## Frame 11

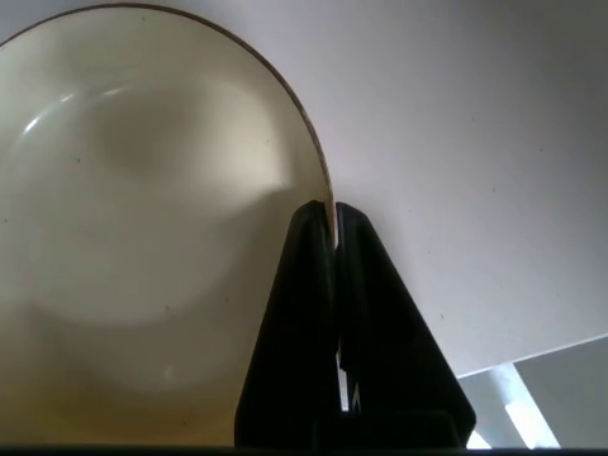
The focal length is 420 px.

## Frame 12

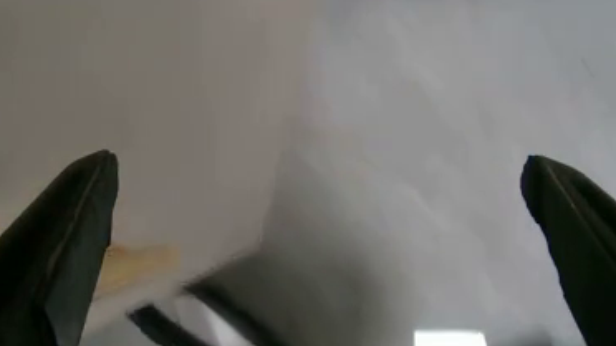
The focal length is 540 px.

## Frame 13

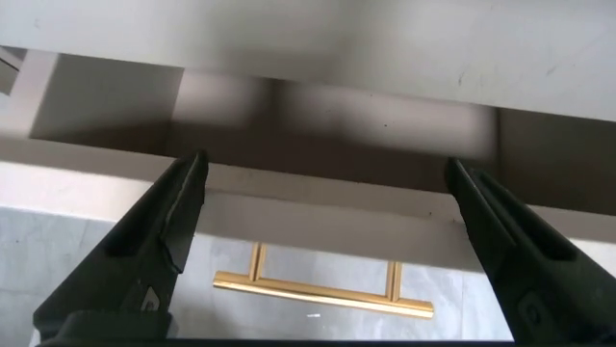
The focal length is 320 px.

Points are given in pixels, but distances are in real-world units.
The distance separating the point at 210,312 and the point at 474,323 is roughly 54.0 centimetres.
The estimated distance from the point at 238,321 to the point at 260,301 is 5.9 centimetres.
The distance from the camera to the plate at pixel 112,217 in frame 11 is 17.7 centimetres.
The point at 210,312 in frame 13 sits 64.9 centimetres from the camera.
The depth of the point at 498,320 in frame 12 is 79.1 centimetres.
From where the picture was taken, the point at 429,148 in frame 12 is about 81.1 centimetres away.
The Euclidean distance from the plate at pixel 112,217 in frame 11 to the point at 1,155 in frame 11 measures 5.1 centimetres.
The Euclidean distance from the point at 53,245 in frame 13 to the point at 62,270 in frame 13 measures 5.6 centimetres.
